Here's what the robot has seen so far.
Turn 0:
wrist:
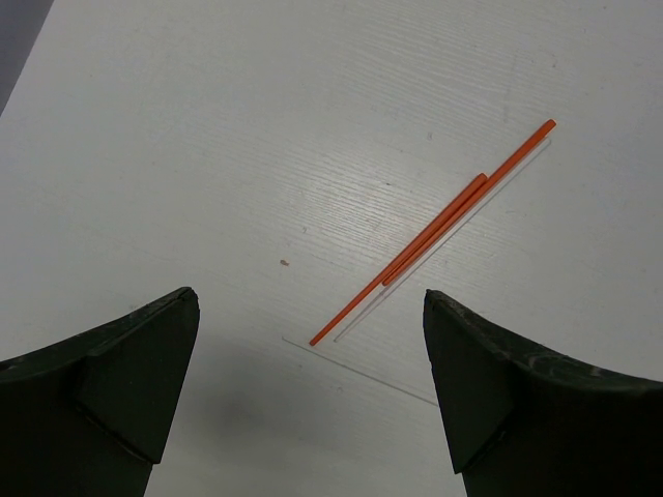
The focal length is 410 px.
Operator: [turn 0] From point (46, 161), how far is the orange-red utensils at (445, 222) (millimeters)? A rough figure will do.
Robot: 318 mm
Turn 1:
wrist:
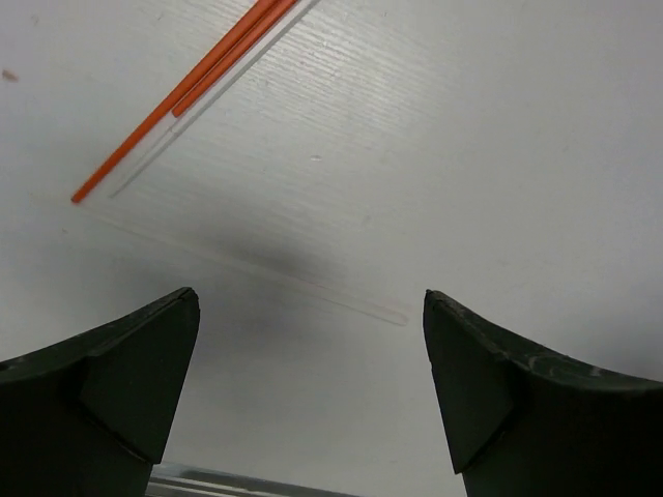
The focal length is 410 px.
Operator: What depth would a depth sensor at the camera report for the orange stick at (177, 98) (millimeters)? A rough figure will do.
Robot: 211 mm
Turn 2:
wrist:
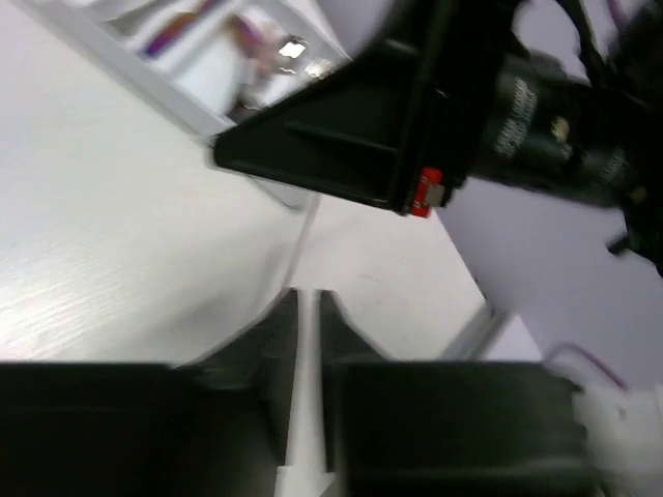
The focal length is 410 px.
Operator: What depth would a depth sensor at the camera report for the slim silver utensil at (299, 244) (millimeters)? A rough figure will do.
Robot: 445 mm
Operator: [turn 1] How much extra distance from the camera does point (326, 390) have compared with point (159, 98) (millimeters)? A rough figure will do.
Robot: 72 mm
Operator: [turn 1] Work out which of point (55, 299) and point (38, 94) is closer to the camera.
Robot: Point (38, 94)
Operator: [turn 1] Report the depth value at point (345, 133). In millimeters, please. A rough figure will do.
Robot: 233 mm
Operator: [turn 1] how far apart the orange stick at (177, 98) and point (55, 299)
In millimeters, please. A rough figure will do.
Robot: 135 mm
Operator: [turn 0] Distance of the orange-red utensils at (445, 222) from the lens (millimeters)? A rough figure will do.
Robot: 317 mm
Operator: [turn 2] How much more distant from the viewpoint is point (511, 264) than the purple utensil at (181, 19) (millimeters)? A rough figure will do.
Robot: 228 mm
